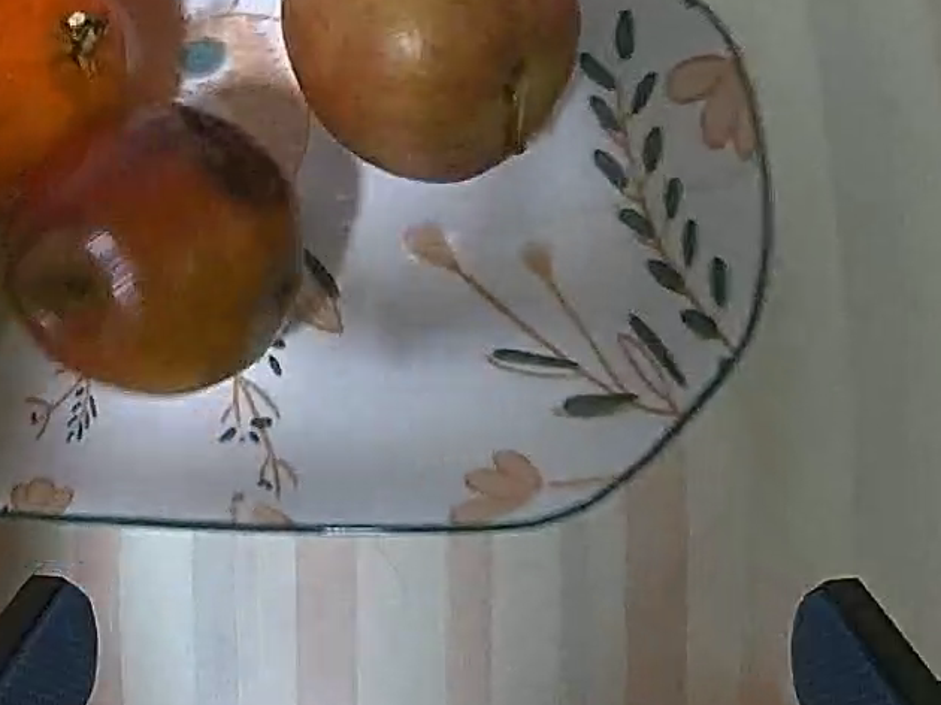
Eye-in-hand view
Imagine sliding the paler apple near 430,35 to where the floral plate near 640,274 is: how far left/right, up/down and forward/back does it go, by the camera's axes? Answer in mm. Positive means right and down and forward. Answer in JSON.
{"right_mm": 50, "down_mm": 45, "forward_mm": 39}
Up or down in the image: which way must the paler apple near 430,35 move to reach the red apple near 156,250? Answer in JSON.
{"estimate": "down"}
I'm curious, is the red apple near 156,250 wider than 100 millimeters? Answer in JSON.
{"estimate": false}
Getting the red apple near 156,250 to the floral plate near 640,274 means moving it which way on screen, right or left? Answer in JSON.
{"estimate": "right"}
